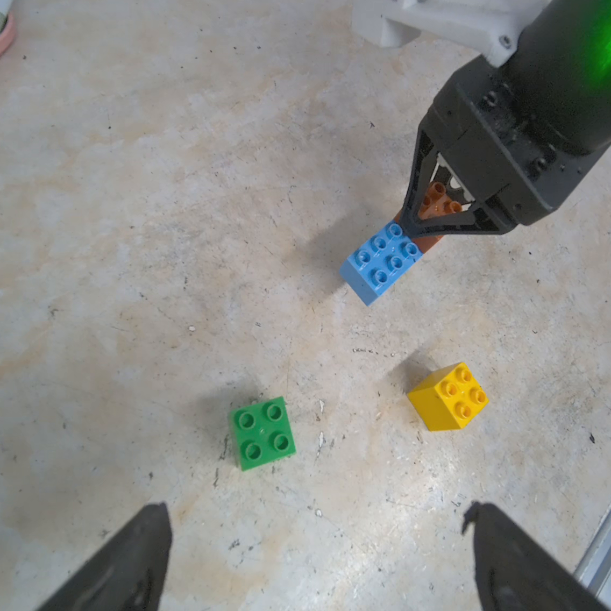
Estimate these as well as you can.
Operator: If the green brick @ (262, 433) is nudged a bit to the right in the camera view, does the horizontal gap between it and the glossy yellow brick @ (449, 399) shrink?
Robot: yes
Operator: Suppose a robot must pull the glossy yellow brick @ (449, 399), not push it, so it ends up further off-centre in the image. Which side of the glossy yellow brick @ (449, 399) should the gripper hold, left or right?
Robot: right
